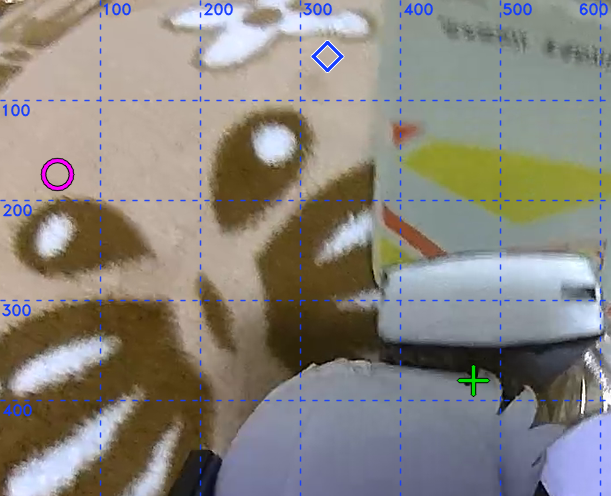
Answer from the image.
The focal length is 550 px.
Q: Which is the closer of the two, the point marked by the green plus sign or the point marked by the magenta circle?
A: It's the point marked by the green plus sign.
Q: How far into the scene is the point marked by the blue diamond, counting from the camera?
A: That's 24.7 centimeters.
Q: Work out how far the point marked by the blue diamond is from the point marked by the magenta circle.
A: Somewhere around 13.2 centimeters.
